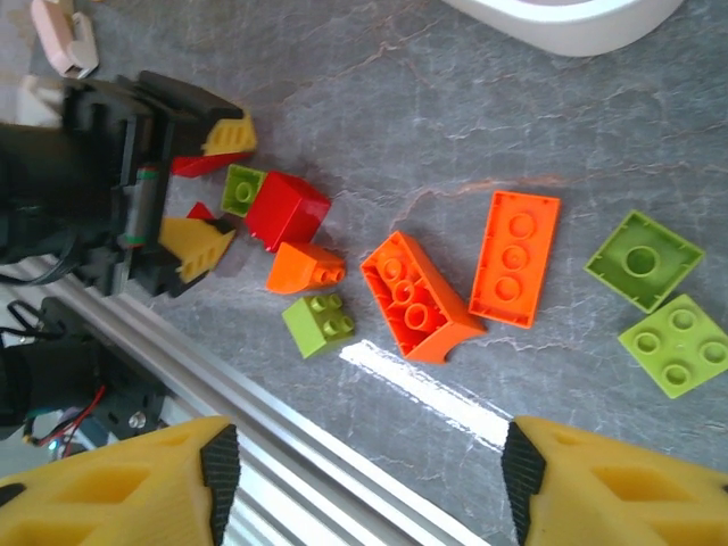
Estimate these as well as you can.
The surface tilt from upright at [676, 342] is 87 deg.
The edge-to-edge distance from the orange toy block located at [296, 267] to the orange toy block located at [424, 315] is 2cm.
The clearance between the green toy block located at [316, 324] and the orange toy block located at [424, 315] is 3cm.
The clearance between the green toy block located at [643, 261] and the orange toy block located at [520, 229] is 2cm.
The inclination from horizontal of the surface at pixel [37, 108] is 47 deg.
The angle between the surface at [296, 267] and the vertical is 89 deg.
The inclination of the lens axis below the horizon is 60 deg.
